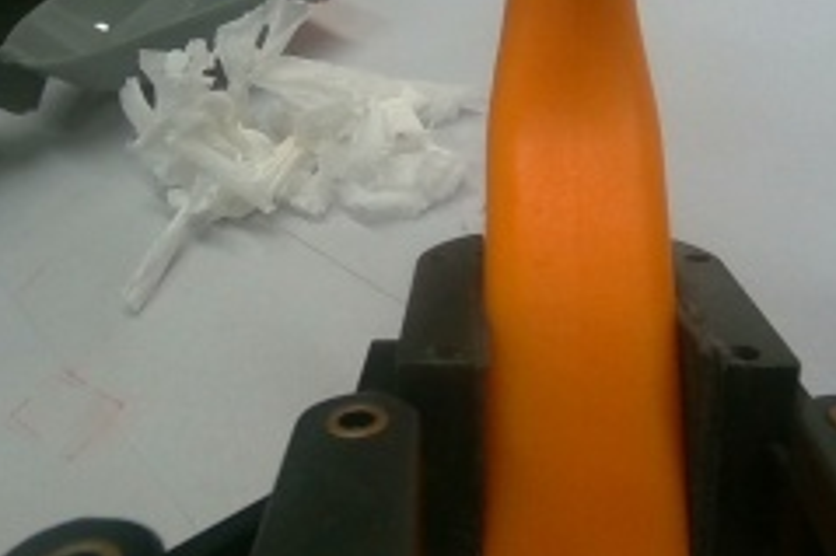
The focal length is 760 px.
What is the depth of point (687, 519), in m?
0.081
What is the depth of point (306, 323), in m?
0.264
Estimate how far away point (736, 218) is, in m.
0.247
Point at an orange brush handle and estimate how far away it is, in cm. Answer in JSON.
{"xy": [585, 508], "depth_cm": 7.7}
